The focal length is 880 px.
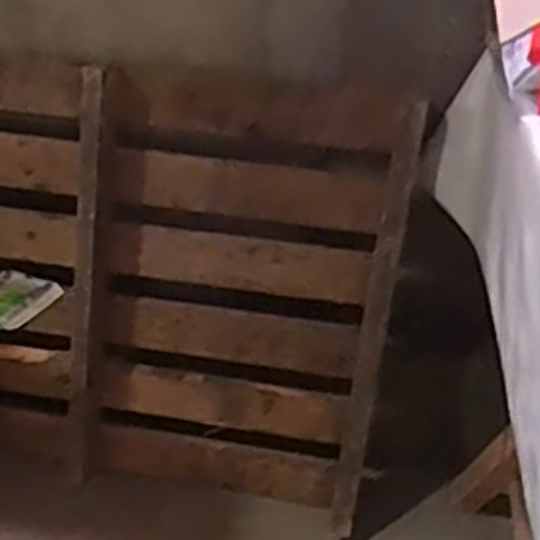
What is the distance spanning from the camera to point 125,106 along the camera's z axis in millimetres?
1335

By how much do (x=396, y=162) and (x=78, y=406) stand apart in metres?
0.69

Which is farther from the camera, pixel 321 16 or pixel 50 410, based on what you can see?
pixel 50 410

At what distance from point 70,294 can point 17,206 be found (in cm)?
17.0

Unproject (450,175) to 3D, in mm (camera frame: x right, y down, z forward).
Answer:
(259, -136, 1329)

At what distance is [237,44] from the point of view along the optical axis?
4.561 feet

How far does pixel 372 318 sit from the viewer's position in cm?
141.8

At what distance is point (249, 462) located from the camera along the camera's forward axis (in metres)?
1.54

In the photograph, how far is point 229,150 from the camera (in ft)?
4.54

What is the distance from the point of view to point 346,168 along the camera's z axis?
137.8 cm

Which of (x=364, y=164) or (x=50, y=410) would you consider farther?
(x=50, y=410)

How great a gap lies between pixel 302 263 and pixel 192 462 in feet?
1.34

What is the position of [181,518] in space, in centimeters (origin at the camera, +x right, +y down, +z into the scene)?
(-15.2, 43.0, 149.2)

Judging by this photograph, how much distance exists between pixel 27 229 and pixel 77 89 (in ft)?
0.84

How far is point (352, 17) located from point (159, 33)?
298 millimetres

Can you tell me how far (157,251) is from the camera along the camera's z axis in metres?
1.43

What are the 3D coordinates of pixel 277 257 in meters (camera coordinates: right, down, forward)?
(0.011, -0.019, 1.427)

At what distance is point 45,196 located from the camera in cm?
142.0

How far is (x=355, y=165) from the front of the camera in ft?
4.51

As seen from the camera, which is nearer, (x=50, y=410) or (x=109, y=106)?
(x=109, y=106)

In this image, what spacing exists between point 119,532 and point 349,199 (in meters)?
0.68
